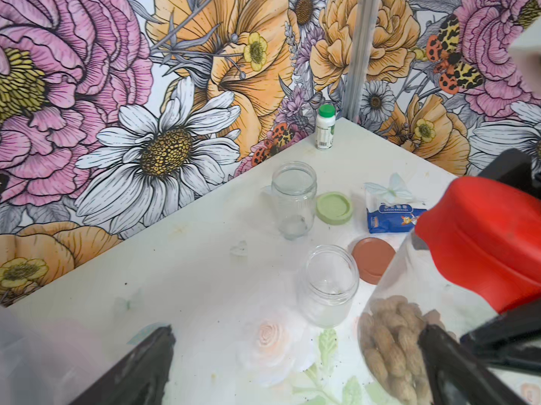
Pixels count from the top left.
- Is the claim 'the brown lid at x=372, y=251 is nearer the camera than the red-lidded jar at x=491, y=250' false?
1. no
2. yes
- 2.
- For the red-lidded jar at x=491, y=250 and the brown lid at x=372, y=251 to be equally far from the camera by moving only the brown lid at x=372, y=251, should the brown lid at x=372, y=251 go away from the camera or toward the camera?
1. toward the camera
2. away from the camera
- 1.
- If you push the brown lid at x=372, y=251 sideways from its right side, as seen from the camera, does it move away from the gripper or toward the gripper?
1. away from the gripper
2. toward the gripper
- 2.
